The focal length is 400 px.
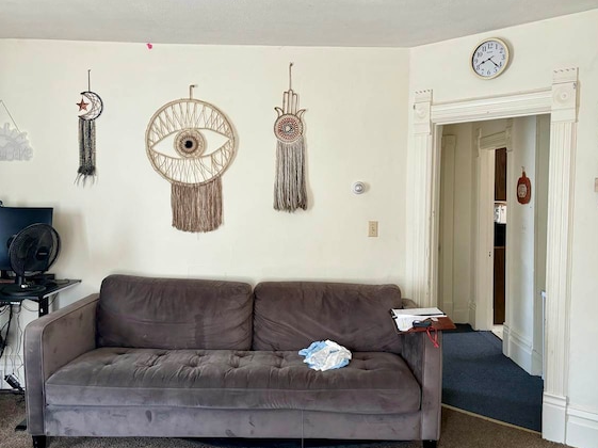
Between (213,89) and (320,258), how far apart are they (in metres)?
1.40

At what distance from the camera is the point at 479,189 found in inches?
168

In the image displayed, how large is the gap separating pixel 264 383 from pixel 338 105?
6.06ft

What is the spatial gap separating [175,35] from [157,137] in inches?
26.8

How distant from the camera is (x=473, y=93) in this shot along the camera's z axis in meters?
2.50

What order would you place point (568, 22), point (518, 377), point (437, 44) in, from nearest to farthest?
point (568, 22), point (437, 44), point (518, 377)

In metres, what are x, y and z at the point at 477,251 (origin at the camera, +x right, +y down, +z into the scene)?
(1.91, 0.29, 4.28)

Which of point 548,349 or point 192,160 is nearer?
point 548,349

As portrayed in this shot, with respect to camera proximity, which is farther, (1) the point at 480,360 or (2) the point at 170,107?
(1) the point at 480,360

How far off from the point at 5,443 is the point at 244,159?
213cm

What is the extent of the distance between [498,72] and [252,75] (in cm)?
159

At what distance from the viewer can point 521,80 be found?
234cm

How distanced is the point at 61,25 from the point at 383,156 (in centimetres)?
224

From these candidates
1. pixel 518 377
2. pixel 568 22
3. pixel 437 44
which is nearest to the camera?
pixel 568 22

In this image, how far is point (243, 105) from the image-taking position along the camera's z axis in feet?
9.21

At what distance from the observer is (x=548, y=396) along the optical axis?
7.50 ft

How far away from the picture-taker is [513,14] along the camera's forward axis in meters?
2.21

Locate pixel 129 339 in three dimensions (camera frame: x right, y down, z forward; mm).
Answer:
(-1048, 715, 2521)

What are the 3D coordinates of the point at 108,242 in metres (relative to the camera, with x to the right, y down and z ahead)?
(-1.34, 0.13, 2.86)

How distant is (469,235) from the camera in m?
4.41

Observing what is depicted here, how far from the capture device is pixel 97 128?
9.30 ft

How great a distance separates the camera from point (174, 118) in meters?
2.81

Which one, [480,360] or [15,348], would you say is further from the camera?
[480,360]
